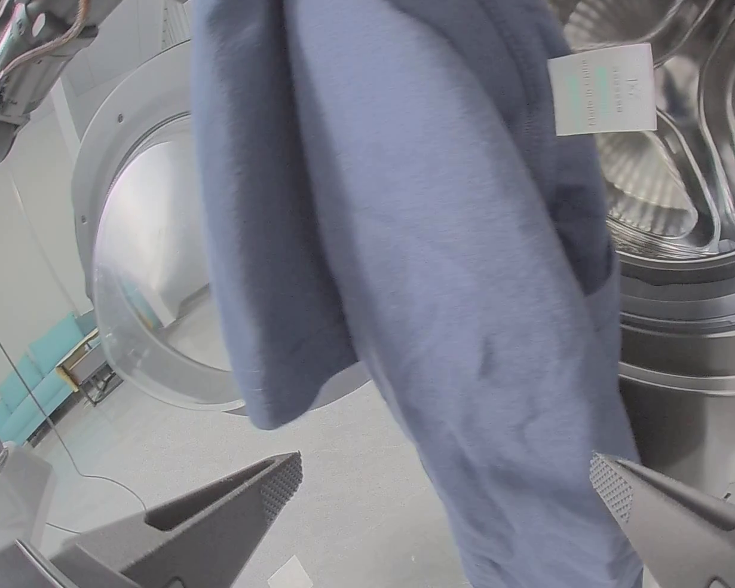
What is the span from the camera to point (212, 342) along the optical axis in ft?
1.272

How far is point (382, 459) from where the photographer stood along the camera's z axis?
22.41 inches

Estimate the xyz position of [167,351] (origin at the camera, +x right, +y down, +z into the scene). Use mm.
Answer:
(-259, 70, 373)

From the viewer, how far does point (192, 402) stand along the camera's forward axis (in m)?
0.343

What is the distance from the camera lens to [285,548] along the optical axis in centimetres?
48.4

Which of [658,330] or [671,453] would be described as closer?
[658,330]

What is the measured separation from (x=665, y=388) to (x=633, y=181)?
0.325 m

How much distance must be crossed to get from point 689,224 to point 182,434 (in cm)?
134.2

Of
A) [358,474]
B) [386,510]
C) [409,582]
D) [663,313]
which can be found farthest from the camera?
[358,474]

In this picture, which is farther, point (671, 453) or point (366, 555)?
point (366, 555)

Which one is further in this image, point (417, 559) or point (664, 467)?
point (417, 559)

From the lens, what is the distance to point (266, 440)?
79.3 cm

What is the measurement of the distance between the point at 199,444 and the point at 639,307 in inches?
42.59

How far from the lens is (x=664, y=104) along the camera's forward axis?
244 mm

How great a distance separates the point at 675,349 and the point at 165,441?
1.221 metres

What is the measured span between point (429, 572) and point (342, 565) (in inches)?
5.98

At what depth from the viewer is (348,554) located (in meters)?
0.425

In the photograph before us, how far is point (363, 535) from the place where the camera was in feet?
1.458

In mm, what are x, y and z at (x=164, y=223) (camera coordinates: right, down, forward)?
(-222, -74, 312)

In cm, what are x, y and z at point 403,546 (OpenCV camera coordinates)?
(3.7, 39.2, 39.8)

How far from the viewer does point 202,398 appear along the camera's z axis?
1.172 ft

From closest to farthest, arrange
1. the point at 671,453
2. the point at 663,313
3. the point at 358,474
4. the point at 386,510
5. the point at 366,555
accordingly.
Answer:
1. the point at 663,313
2. the point at 671,453
3. the point at 366,555
4. the point at 386,510
5. the point at 358,474

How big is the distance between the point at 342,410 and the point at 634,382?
657mm
